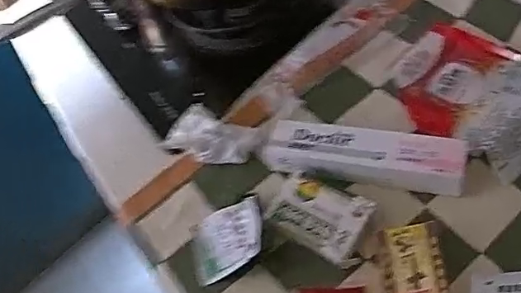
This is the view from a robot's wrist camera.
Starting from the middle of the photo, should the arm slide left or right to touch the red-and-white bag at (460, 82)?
right
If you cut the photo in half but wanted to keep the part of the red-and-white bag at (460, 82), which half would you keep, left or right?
right
